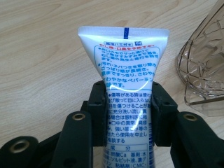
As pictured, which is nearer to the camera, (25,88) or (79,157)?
(79,157)

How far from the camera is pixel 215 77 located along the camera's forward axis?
120mm

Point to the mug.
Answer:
[222, 66]

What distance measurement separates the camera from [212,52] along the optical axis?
0.120m

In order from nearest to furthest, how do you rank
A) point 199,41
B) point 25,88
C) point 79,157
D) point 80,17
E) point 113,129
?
point 79,157 < point 113,129 < point 199,41 < point 25,88 < point 80,17

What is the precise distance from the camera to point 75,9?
0.648 ft

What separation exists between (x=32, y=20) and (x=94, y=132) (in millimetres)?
178

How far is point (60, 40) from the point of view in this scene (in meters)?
0.181

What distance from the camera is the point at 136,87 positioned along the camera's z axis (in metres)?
0.086

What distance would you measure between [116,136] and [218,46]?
10.1 centimetres

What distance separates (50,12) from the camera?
19.4 cm

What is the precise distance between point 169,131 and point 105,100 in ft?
0.122

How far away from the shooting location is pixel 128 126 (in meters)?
0.085

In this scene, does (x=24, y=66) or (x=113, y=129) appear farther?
(x=24, y=66)

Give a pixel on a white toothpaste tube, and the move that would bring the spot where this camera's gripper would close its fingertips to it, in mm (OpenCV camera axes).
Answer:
(127, 70), offset (-1, -14, -26)

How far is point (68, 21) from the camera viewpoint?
190 mm

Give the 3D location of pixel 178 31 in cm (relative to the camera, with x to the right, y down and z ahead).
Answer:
(8.5, -6.7, 19.5)

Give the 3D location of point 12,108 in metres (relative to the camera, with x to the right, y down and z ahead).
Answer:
(-0.102, 0.025, 0.152)

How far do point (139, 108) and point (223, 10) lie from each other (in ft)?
0.298
